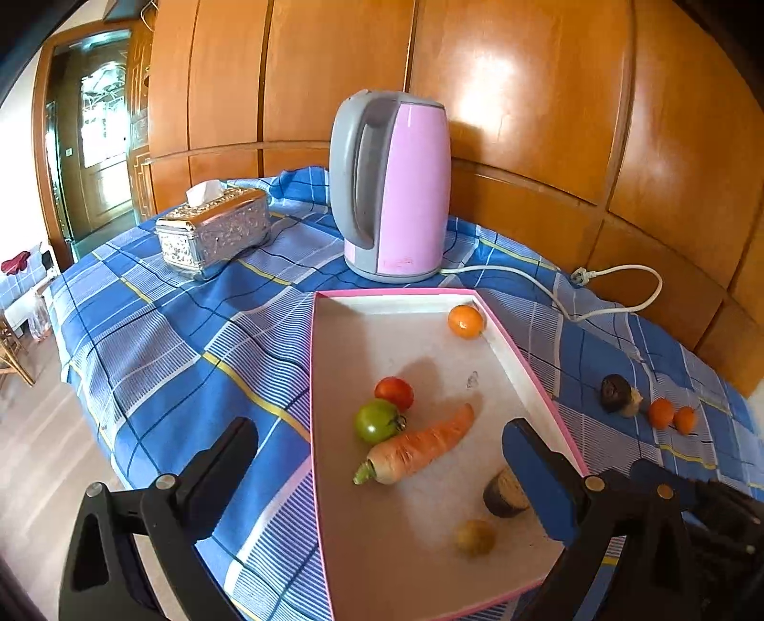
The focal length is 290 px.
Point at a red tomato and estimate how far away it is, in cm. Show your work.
Location: (391, 389)
Opposite edges: (378, 382), (412, 402)
Size in pixels = √((412 − 378)² + (402 − 382)²) = 39 px
Physical size ≈ 3.0 cm
Distance from the camera = focal length × physical size / size in pixels = 290 × 3.0 / 39 = 22.3 cm
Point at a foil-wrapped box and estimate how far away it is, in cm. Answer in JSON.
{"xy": [200, 238], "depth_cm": 33.0}
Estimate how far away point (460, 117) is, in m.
0.39
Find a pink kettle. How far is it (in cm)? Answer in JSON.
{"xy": [391, 147], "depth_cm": 27.0}
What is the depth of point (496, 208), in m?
0.46
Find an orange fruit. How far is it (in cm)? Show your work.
Location: (465, 320)
Opposite edges: (453, 308), (479, 334)
Size in pixels = √((479 − 453)² + (334 − 308)²) = 37 px
Physical size ≈ 3.8 cm
Distance from the camera = focal length × physical size / size in pixels = 290 × 3.8 / 37 = 29.8 cm
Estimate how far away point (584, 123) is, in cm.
29.5
